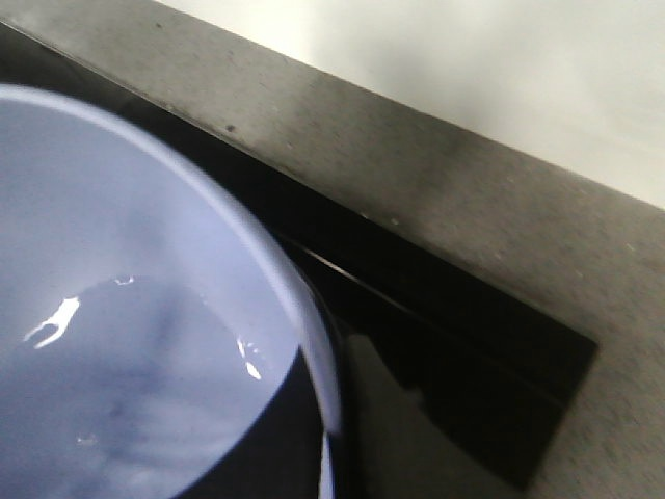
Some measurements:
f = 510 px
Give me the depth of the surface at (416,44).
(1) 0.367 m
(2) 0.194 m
1
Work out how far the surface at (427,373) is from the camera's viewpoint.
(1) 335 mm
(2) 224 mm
1
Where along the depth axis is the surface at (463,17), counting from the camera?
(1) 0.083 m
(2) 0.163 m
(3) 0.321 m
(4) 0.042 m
3
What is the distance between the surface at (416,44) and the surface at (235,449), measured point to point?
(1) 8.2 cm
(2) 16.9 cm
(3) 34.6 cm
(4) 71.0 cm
3
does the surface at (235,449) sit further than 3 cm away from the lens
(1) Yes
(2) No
1
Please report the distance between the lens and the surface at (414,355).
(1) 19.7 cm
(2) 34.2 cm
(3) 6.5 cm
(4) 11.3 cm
2
